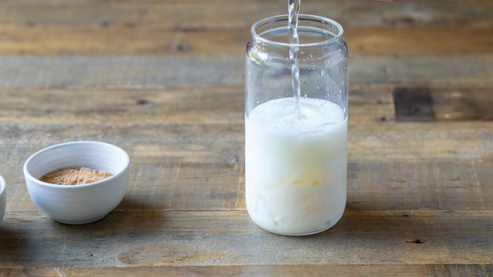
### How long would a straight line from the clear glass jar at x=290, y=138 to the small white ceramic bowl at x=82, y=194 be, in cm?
17.6

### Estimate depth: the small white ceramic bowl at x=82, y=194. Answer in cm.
105.3

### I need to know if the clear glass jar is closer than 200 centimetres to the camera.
yep

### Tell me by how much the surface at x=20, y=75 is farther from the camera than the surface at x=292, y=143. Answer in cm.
28.7

